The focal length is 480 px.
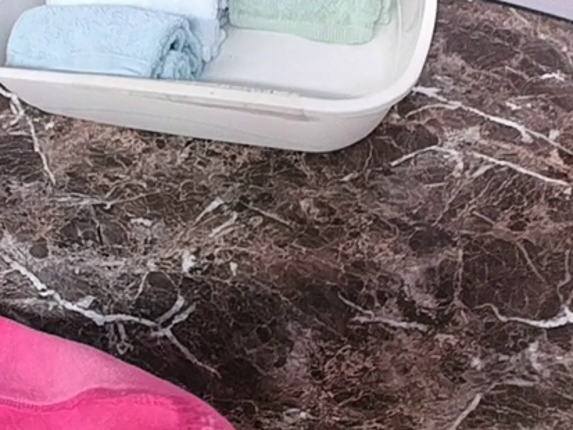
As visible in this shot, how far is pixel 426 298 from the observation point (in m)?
0.29

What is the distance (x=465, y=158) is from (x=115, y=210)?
0.26 metres

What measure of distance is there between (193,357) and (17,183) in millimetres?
206

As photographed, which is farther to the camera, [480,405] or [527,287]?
[527,287]

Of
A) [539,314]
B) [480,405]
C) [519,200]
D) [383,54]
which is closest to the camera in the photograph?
[480,405]

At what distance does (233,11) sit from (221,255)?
0.22 m

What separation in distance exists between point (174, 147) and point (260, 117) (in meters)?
0.09

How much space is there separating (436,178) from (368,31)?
14.4 cm

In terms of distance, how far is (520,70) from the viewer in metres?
0.39

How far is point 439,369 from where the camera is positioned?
0.27 m

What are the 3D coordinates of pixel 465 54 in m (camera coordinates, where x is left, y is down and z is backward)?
(-0.163, -0.145, -0.394)

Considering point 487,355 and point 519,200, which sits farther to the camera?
point 519,200

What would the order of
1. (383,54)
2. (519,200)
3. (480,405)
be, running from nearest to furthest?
(480,405)
(519,200)
(383,54)

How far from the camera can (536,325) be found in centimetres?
28.4

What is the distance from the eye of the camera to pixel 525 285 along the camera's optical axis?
0.30 m

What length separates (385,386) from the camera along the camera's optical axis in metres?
0.27

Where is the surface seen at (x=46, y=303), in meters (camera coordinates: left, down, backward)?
(0.165, 0.059, -0.294)

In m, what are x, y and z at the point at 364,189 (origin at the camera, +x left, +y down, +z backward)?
(-0.054, -0.018, -0.331)

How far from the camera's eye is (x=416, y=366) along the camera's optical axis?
0.27 m

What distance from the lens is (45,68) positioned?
32.3 cm

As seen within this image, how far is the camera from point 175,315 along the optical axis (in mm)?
291

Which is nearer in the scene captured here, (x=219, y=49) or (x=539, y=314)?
(x=539, y=314)
